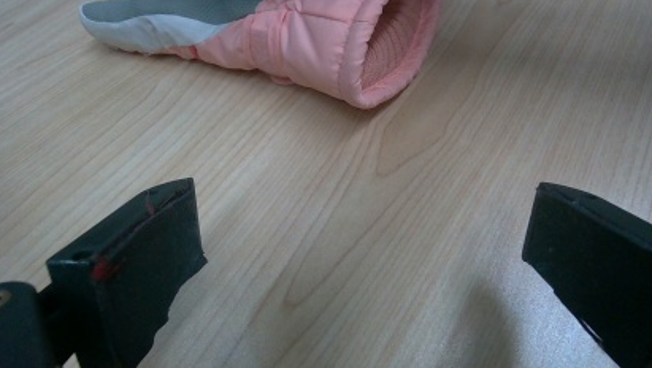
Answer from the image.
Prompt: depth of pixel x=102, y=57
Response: Estimated at 0.205 metres.

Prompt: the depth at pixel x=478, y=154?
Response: The camera is 0.135 metres from pixel x=478, y=154.

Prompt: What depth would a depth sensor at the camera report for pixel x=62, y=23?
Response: Roughly 0.233 metres.

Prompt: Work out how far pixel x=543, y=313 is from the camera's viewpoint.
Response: It's roughly 0.102 metres from the lens.

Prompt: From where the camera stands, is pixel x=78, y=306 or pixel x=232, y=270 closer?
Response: That would be pixel x=78, y=306.

